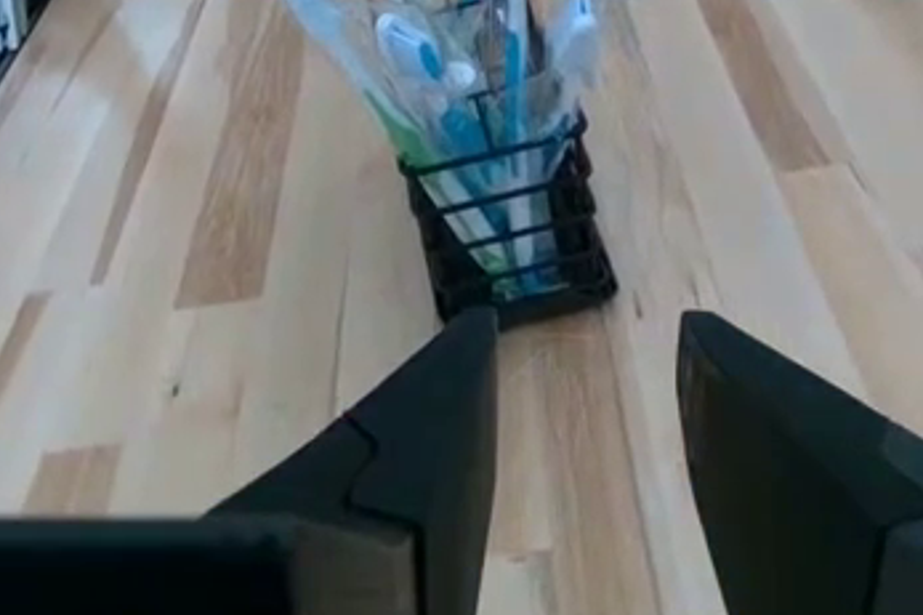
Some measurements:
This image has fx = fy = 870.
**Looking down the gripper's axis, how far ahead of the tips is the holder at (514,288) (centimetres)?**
24.9 centimetres more.

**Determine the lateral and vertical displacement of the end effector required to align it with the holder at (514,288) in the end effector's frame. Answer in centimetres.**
It's 0.7 centimetres to the left and 11.7 centimetres down in the gripper's frame.

